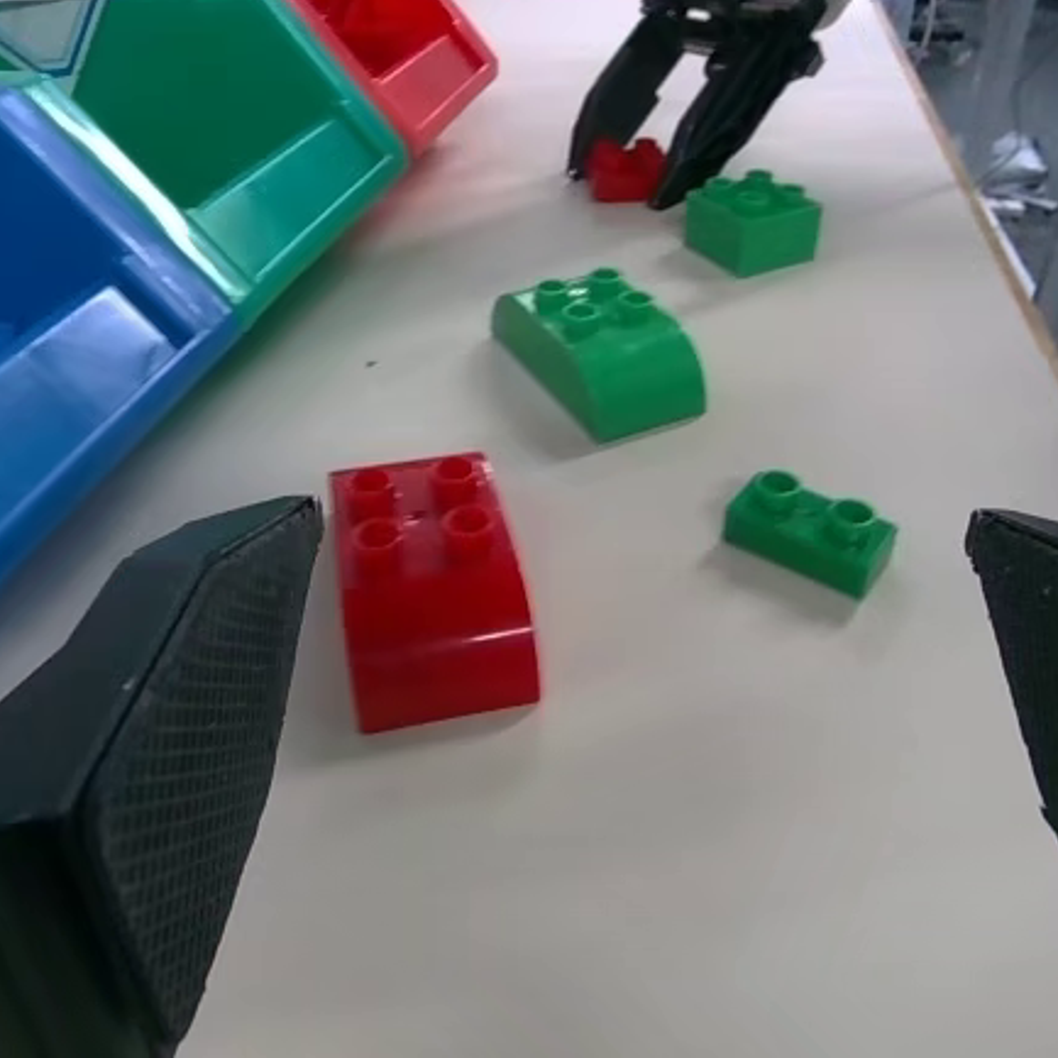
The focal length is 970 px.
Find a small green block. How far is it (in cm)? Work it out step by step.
Pixel: (592, 338)
Edge pixels: (558, 397), (654, 303)
Size in the image = sqrt((654 - 558)^2 + (397 - 303)^2) = 134 px
True size ≈ 3.4 cm
Distance = focal length * true size / size in the image = 970 * 3.4 / 134 = 24.6 cm
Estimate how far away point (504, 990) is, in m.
0.126
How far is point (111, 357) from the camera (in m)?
0.193
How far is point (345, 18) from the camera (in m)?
0.407
